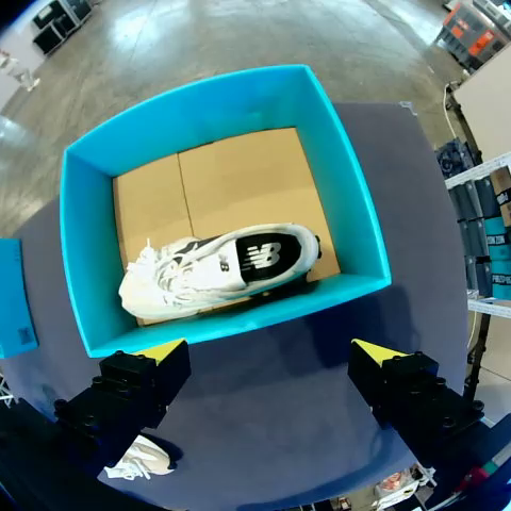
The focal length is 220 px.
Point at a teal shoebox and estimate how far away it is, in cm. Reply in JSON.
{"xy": [202, 112], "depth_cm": 25.8}
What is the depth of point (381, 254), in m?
0.212
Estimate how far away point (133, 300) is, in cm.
26.6
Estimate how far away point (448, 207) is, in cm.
36.4
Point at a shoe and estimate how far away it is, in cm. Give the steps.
Pixel: (181, 279)
Endpoints: (214, 237), (224, 302)
Apparent size = sqrt((224 - 214)^2 + (302 - 237)^2) = 66 px
Physical size: about 7.3 cm
Depth = focal length * physical size / apparent size = 220 * 7.3 / 66 = 24.3 cm
